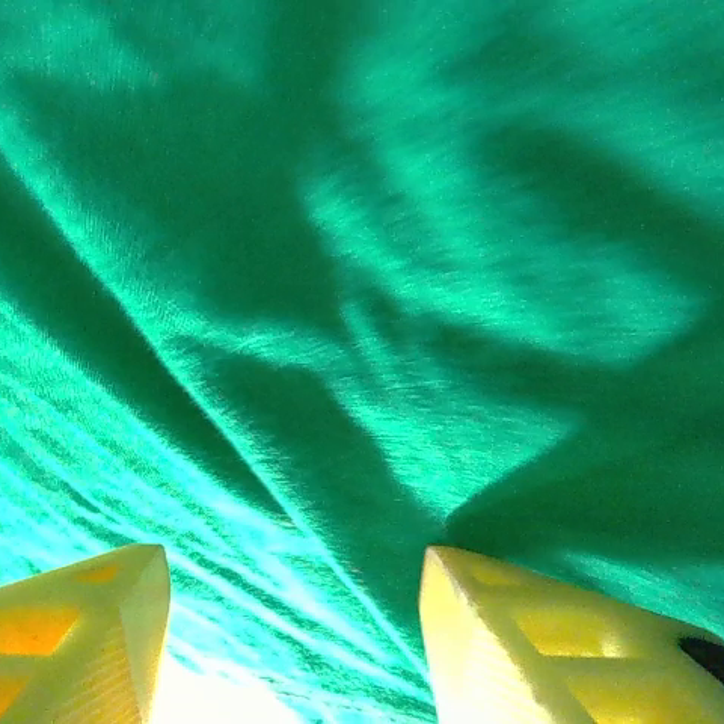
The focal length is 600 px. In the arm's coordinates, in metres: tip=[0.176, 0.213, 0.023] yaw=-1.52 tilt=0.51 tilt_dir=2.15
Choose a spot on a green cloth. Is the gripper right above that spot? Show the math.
Green cloth: pixel (299, 293)
Where the gripper would land: (323, 524)
Offset right in the image: about -0.005 m
Offset up in the image: about 0.045 m
Image right, in the arm's axes = (cos(yaw), sin(yaw)) = (cos(-1.52), sin(-1.52)) = (0.051, -0.999)
Image up, in the arm's axes = (-sin(yaw), cos(yaw)) = (0.999, 0.051)
Move = offset right * image right + offset up * image up = -0.005 * (0.051, -0.999) + 0.045 * (0.999, 0.051) = (0.045, 0.007) m
New position = tip + move = (0.176, 0.213) + (0.045, 0.007) = (0.221, 0.220) m
Distance to move = sqrt(0.045^2 + 0.007^2) = 0.046 m
Lined up (within 0.02 m)? 0.046 >= 0.02, so no
